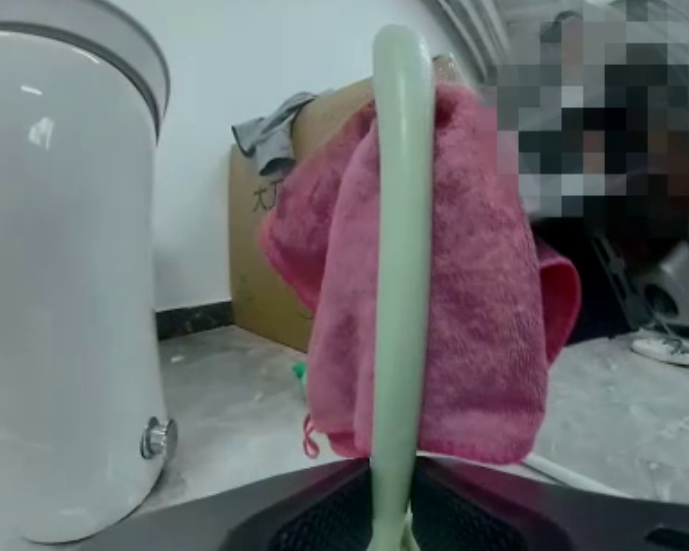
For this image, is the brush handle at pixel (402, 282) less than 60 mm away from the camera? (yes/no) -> no
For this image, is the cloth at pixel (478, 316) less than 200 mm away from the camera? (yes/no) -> yes
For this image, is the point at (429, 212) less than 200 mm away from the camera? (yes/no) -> yes
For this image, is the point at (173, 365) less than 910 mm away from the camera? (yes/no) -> yes
